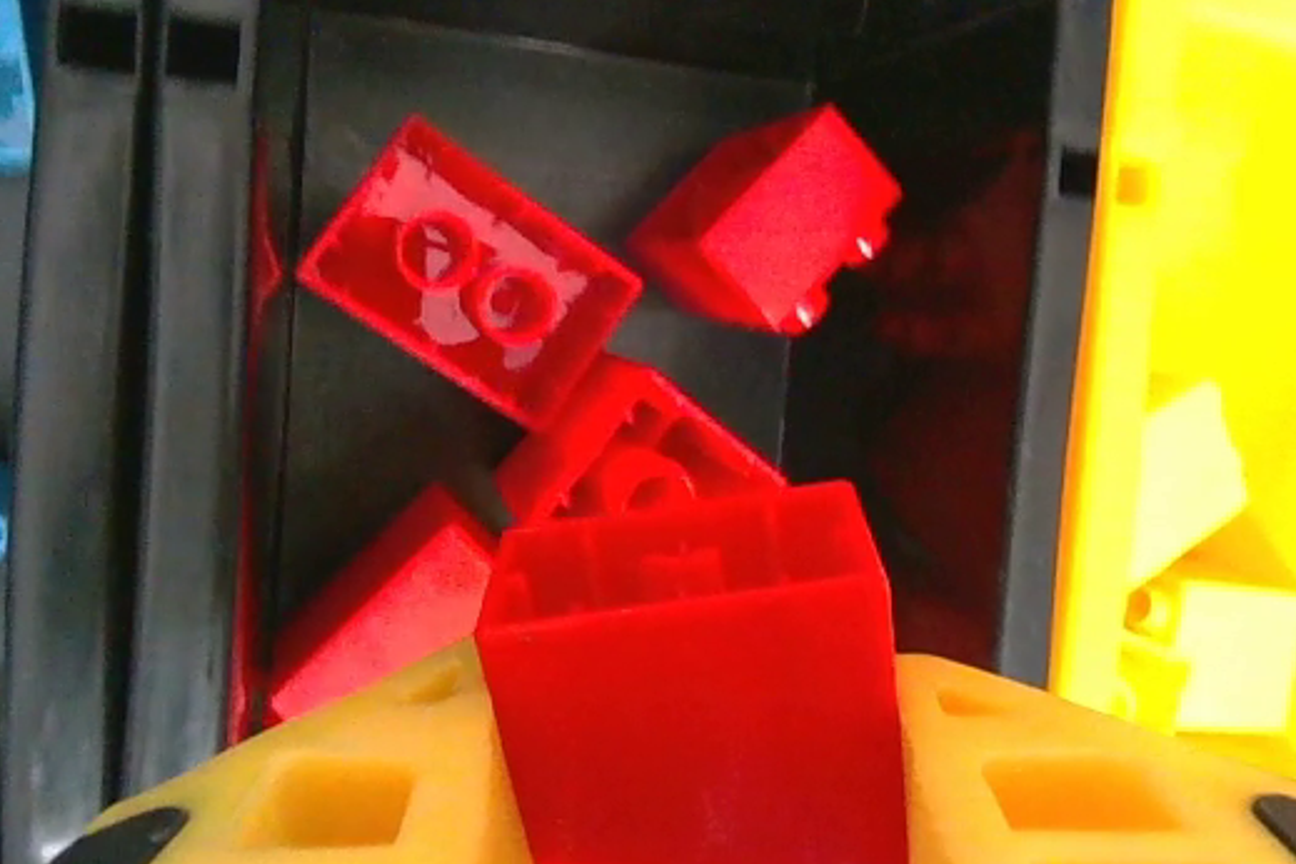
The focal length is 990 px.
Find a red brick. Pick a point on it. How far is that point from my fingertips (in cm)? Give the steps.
Where the fingertips would meet: pixel (719, 701), depth ≈ 9.4 cm
Red brick: pixel (690, 700), depth ≈ 7.3 cm
Forward = object depth − fingertip depth = 7.3 − 9.4 = -2.1 cm
Right of the fingertips ≈ -0.3 cm
Down from the fingertips ≈ -0.8 cm
Total distance = √(forward² + right² + down²) = √((-2.1)² + (-0.3)² + (-0.8)²) = 2.3 cm
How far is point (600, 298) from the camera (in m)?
0.170
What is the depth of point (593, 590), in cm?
7.7
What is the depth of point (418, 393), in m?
0.183
